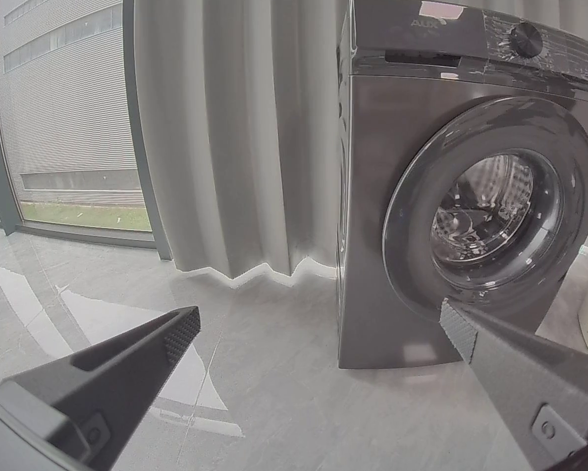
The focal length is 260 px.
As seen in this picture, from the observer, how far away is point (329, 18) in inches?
22.28

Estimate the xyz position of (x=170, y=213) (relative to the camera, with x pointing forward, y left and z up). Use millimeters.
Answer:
(928, 468, 70)

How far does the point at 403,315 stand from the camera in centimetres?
54.4

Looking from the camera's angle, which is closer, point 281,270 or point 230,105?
point 230,105

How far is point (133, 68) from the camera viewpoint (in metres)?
0.728

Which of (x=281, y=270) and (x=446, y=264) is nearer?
(x=446, y=264)

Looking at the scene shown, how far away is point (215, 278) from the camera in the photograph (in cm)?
107.0

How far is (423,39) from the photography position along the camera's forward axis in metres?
0.269

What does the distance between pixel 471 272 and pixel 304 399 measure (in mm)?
509

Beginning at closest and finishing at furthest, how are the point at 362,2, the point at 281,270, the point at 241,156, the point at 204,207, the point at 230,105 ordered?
the point at 362,2 → the point at 230,105 → the point at 241,156 → the point at 204,207 → the point at 281,270

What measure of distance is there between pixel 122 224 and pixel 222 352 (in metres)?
1.071

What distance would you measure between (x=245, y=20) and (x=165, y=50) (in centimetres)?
28.3

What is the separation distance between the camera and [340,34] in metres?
0.585

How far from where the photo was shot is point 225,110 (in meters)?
0.728

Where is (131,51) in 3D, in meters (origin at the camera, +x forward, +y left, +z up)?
(0.699, 0.621, 0.632)

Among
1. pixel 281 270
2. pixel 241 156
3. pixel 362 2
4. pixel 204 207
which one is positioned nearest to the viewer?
pixel 362 2

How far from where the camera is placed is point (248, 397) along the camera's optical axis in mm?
638

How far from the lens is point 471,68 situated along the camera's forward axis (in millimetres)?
279

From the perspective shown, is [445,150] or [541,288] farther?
[541,288]

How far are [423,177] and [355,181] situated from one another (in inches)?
4.32

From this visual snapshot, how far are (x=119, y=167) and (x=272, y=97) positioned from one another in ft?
3.116

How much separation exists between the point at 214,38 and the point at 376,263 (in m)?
0.755

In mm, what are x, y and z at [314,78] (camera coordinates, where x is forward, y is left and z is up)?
(682, -59, 472)
